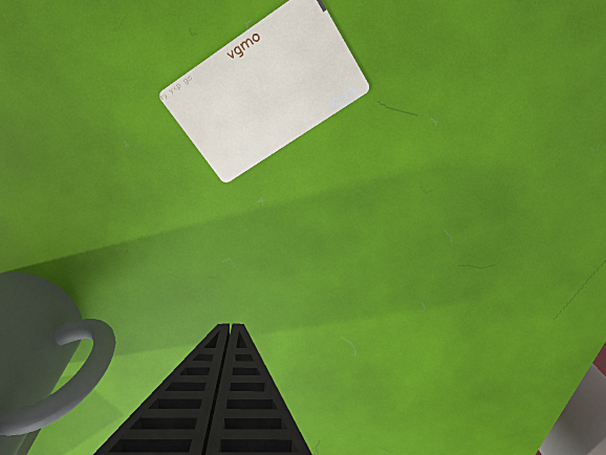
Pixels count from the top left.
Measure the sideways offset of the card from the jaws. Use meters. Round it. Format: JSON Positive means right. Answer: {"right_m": 0.01}
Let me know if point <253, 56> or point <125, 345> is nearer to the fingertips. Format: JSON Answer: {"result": "point <253, 56>"}
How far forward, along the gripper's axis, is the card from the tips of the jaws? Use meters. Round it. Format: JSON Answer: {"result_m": 0.11}
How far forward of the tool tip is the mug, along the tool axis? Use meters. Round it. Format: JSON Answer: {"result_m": 0.05}
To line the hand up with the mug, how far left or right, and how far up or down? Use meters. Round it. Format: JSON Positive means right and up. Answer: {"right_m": -0.10, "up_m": -0.05}
